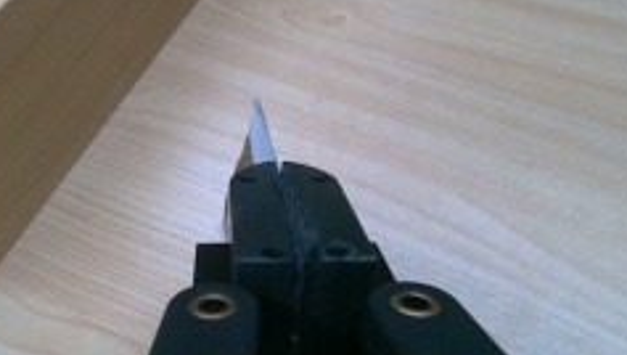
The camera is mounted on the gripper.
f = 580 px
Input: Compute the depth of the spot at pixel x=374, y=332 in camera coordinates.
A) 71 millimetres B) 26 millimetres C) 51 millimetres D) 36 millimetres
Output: A
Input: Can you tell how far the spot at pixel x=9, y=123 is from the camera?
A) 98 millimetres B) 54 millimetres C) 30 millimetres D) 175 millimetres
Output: D
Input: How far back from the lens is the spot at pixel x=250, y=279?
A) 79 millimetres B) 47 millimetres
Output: A
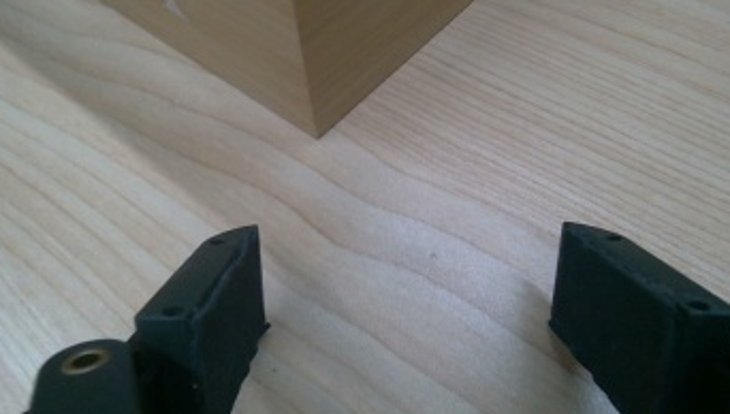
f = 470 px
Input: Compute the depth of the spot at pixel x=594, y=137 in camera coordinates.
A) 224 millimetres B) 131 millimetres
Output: B
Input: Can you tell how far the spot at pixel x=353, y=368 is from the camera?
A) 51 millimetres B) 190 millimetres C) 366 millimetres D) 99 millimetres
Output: D
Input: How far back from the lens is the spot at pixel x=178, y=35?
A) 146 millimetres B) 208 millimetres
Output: A
